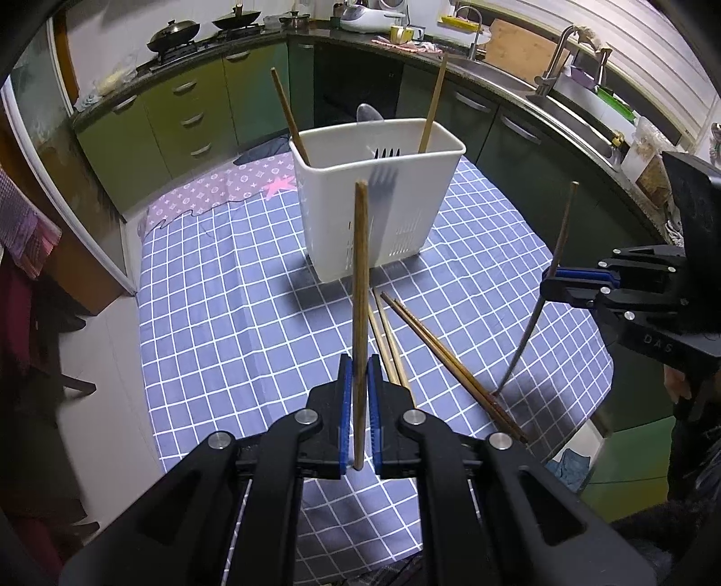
I want to know how far the point at 153,167 is from the camera. 115.5 cm
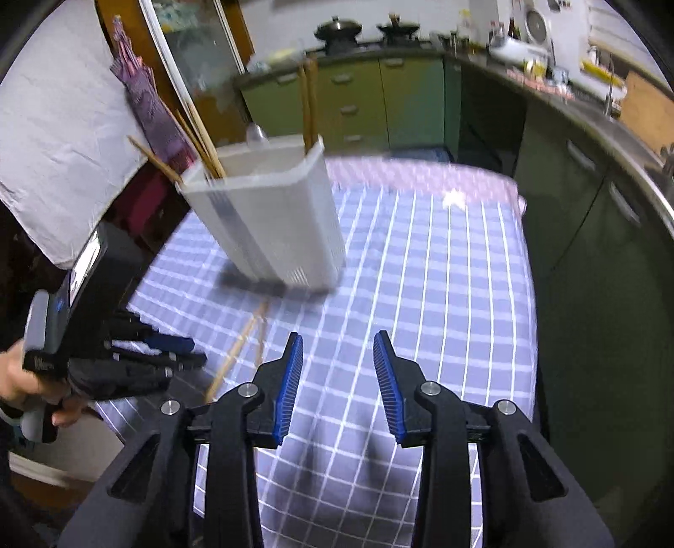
I want to know how far the point at 460,122 is from the camera. 116.6 cm
